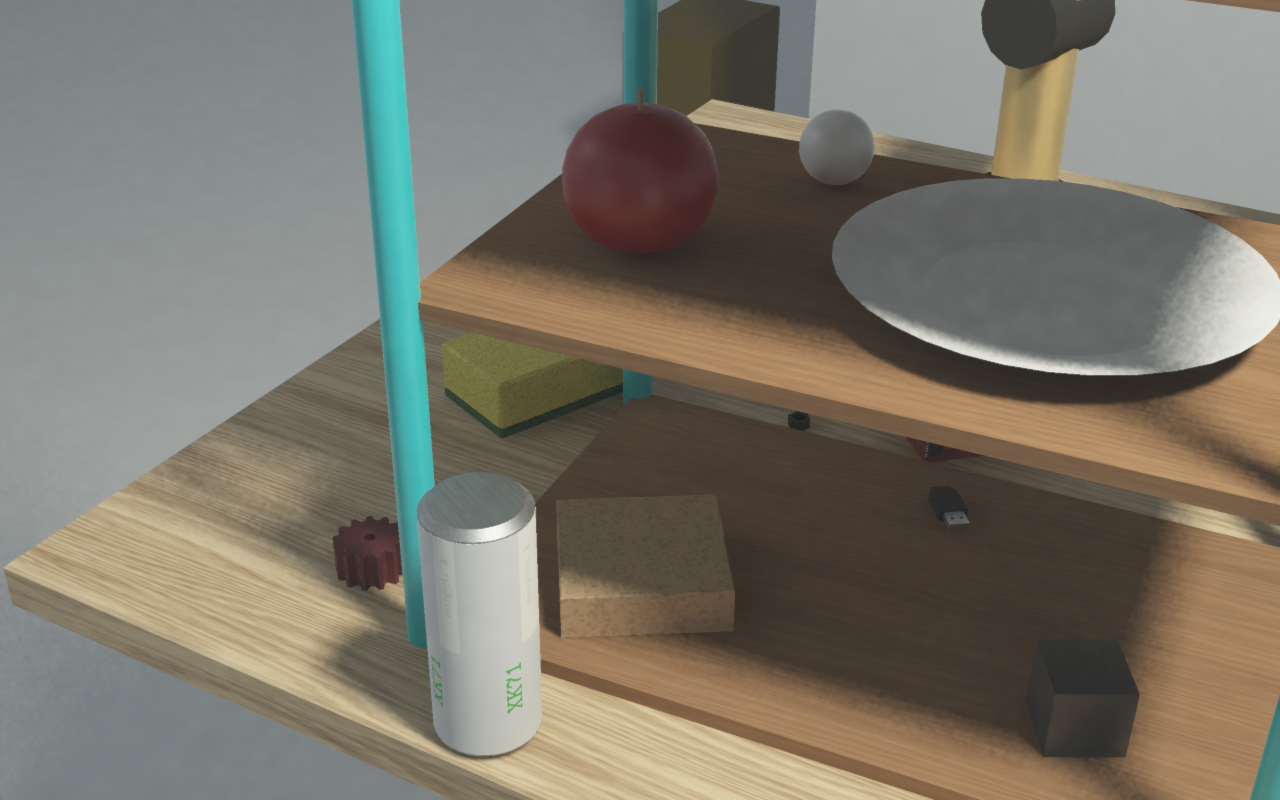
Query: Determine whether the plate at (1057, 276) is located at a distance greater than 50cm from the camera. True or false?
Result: True
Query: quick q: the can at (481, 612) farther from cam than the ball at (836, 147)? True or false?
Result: False
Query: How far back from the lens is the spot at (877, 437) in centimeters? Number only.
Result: 100.1
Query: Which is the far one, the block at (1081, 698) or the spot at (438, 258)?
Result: spot at (438, 258)
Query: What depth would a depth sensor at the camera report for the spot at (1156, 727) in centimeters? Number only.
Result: 76.1
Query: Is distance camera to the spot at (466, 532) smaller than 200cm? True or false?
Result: True
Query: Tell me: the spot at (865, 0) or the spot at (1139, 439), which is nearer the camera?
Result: spot at (1139, 439)
